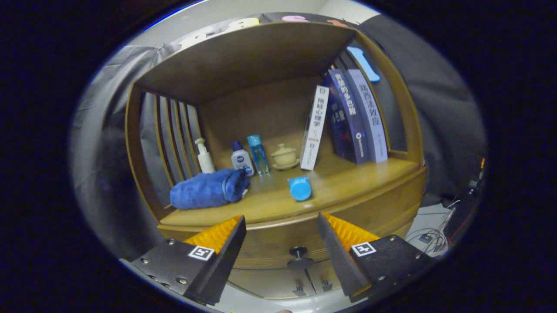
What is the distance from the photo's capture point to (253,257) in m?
0.169

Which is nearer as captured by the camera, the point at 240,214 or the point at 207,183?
the point at 240,214

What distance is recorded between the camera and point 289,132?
1.647 ft

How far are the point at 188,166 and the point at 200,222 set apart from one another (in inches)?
9.83

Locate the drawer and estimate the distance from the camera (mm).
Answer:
[274, 246], 165 mm

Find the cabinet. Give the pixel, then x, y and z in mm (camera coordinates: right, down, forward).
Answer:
(392, 204), at (181, 86, 161)

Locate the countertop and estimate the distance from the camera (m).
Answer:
(348, 183), 0.214 m

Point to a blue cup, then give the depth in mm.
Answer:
(300, 188), 190 mm

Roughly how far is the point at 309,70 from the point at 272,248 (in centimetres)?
58.3

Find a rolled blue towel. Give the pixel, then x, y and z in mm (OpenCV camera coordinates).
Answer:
(208, 189), at (-131, 69, 238)

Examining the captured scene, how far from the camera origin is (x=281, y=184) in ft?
0.981

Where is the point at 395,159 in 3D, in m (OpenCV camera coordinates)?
(0.256, 0.004, 0.234)

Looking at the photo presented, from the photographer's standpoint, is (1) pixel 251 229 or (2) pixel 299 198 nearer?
(1) pixel 251 229

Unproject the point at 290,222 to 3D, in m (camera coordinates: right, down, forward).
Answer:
(0.015, 0.095, 0.161)

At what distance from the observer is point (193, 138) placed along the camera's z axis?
0.441 meters

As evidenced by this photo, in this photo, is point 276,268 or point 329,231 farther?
point 276,268

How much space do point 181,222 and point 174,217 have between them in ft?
0.137

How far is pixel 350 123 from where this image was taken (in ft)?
0.922

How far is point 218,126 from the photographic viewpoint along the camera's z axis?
497 mm

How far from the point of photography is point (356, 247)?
61 millimetres

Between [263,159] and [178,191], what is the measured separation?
26.8 centimetres

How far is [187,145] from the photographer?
0.395 meters
